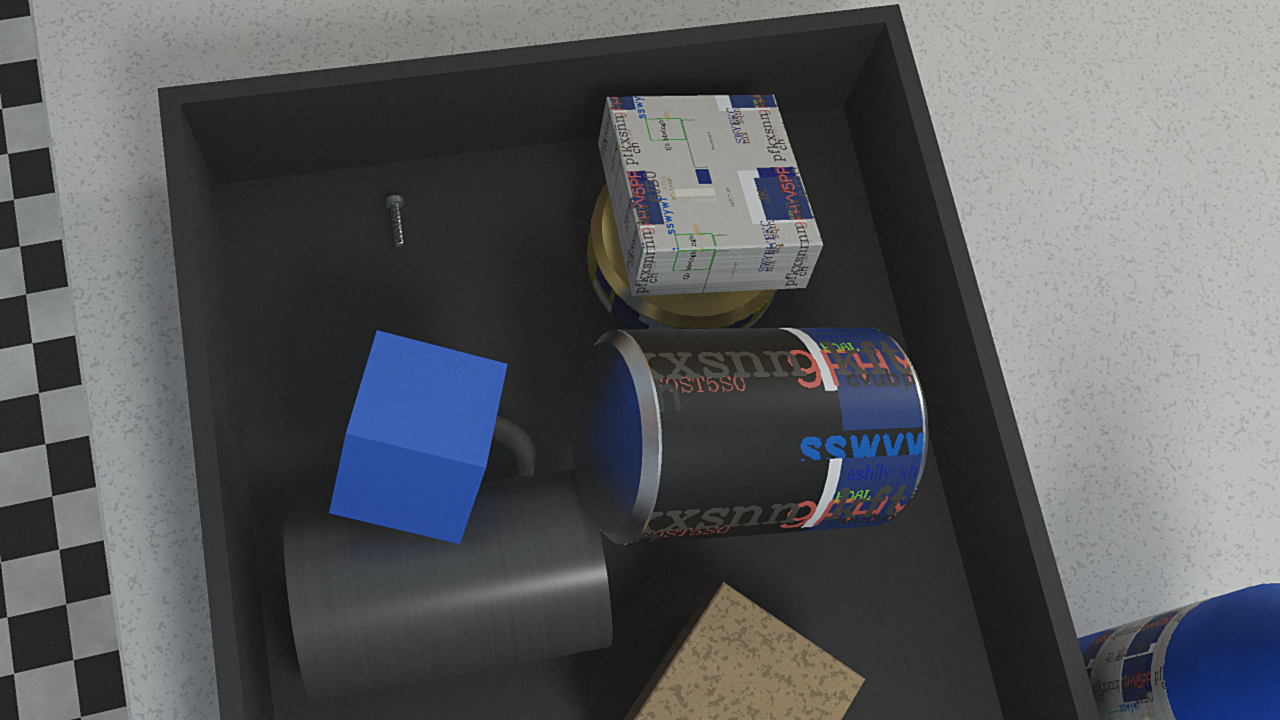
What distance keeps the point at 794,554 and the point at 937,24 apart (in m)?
0.270

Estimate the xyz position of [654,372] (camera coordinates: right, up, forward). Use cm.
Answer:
(0.5, -0.4, 45.0)

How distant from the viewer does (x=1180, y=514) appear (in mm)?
598

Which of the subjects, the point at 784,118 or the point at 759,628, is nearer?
the point at 759,628

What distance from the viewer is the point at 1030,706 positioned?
1.740ft

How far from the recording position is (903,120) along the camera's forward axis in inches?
22.41

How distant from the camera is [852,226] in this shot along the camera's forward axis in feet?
2.039

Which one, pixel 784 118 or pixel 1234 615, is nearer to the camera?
pixel 1234 615

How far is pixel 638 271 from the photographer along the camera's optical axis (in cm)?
52.0

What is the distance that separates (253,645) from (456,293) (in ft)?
0.560

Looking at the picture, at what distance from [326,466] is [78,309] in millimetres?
125

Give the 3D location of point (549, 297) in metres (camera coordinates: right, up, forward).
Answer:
(-0.039, 0.027, 0.596)

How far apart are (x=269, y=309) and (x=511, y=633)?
184 mm

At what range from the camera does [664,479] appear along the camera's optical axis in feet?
1.462

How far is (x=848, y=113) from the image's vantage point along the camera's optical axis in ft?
2.083

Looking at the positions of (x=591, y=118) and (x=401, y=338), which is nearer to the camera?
(x=401, y=338)

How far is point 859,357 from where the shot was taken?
485 mm
